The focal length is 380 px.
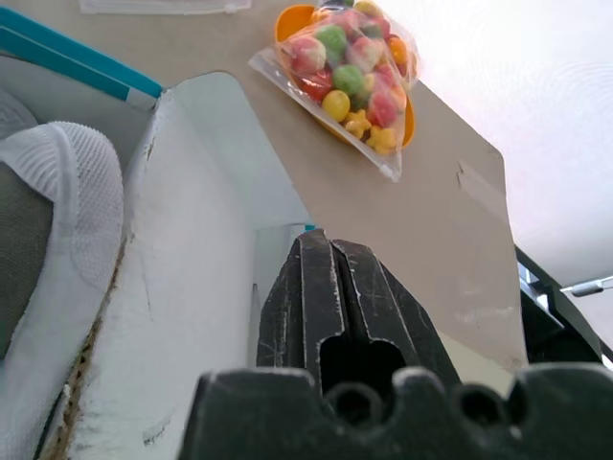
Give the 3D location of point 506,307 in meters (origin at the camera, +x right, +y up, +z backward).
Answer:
(0.241, -0.093, -0.446)

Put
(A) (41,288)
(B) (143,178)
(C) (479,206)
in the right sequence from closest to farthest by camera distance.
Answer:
1. (A) (41,288)
2. (B) (143,178)
3. (C) (479,206)

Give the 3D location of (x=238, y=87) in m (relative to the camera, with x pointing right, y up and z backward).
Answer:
(-0.028, 0.062, -0.166)

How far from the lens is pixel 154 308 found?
12.8cm

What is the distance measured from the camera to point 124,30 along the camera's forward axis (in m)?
0.288

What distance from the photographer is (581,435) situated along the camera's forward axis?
49mm

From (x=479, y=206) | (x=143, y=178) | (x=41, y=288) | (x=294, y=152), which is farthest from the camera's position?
(x=479, y=206)

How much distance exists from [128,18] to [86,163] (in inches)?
9.88

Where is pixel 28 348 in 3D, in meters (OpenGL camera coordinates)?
(-0.067, -0.029, -0.091)

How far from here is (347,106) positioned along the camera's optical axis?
1.142ft

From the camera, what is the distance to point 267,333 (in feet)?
0.214

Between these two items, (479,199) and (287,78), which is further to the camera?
(479,199)

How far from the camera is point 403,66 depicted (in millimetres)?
428

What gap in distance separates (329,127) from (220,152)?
20.9 centimetres

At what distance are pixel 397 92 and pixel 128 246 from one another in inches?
13.31

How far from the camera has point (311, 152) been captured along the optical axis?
1.173 feet

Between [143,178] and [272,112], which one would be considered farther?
[272,112]

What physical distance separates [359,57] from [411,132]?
11.6 centimetres

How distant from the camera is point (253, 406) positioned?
0.052 metres

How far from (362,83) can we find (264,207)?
0.201m

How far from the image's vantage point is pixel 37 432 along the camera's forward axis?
8.9 cm

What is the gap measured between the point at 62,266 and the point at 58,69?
0.308ft
